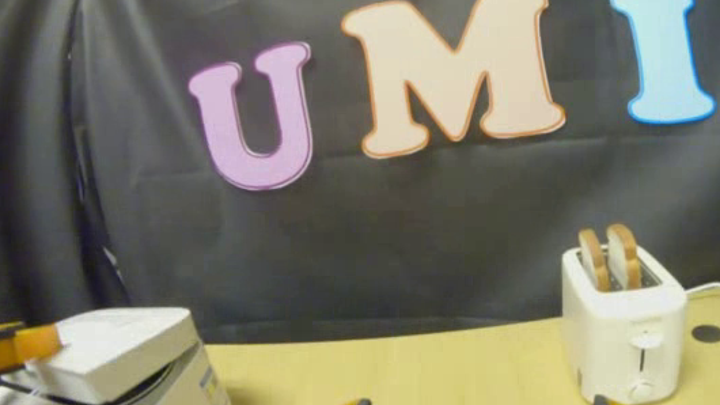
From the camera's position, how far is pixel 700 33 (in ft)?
1.846

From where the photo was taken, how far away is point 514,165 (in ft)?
2.376

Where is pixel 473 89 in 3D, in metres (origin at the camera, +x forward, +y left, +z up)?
(0.715, -0.187, 0.226)

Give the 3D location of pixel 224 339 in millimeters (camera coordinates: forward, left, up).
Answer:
(955, 337, -348)

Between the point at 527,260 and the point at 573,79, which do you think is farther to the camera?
the point at 527,260

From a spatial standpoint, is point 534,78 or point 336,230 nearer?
point 534,78

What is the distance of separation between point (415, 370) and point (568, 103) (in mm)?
564

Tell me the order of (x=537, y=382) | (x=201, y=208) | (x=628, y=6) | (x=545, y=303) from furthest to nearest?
(x=201, y=208), (x=545, y=303), (x=628, y=6), (x=537, y=382)

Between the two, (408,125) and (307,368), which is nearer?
(307,368)

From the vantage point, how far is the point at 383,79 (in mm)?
742

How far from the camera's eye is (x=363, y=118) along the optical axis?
0.770 meters

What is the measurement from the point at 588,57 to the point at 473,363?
615 millimetres

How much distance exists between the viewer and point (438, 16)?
704mm

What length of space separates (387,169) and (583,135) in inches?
13.99

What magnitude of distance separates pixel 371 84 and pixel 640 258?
1.789ft

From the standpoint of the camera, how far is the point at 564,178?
2.304 feet

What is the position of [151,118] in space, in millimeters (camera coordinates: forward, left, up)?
(846, 460, 203)

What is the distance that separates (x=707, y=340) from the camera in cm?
45.5

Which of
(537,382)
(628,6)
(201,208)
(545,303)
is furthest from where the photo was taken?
(201,208)

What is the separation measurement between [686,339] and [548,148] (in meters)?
0.434

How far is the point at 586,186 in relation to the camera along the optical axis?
69.2 centimetres

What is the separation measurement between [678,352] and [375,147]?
60.4cm

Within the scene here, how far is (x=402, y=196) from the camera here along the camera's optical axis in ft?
2.589
